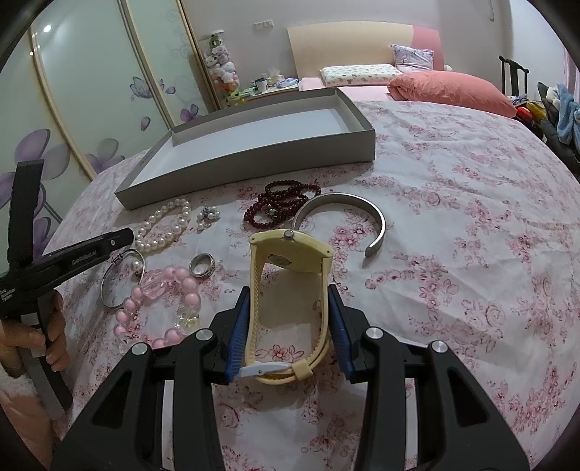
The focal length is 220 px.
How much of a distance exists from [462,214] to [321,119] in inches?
9.22

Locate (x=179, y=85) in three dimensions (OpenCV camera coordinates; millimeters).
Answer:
(-882, -1201, 1331)

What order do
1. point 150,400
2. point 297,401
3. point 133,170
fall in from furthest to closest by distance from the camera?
1. point 133,170
2. point 297,401
3. point 150,400

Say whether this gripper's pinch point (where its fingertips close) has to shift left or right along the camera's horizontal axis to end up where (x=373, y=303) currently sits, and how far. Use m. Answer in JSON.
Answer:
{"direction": "right", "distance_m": 0.047}

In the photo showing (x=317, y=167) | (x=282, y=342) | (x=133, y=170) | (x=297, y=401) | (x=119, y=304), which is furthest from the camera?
(x=133, y=170)

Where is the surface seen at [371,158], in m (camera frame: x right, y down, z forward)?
(0.080, -0.076, 0.201)

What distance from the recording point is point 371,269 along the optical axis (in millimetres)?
133

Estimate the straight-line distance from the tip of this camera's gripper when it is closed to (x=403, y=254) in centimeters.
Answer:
7.7

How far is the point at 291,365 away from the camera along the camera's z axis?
0.085 metres

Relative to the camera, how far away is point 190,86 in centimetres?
147.0

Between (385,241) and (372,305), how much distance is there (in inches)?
1.90

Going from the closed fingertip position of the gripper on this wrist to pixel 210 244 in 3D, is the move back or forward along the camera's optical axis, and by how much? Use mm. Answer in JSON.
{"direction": "forward", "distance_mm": 47}

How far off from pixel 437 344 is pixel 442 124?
322 mm

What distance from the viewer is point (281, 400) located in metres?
0.092

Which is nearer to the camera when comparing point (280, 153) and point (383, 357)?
point (383, 357)

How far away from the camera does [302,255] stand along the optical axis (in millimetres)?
120

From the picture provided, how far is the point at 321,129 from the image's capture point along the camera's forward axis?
0.270 m

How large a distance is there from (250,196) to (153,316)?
136 mm

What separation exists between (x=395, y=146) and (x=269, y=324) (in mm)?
222

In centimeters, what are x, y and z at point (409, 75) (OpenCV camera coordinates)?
(63.8, -85.0, 83.2)

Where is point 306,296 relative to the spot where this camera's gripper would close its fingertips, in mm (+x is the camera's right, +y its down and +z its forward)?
(9, 0, 1)

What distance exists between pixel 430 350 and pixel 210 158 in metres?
0.312

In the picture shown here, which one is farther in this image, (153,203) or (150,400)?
(153,203)

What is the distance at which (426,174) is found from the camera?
0.179 metres

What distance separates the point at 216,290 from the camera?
14.6 cm

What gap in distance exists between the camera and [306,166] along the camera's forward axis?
210 millimetres

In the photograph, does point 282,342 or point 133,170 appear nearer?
point 282,342
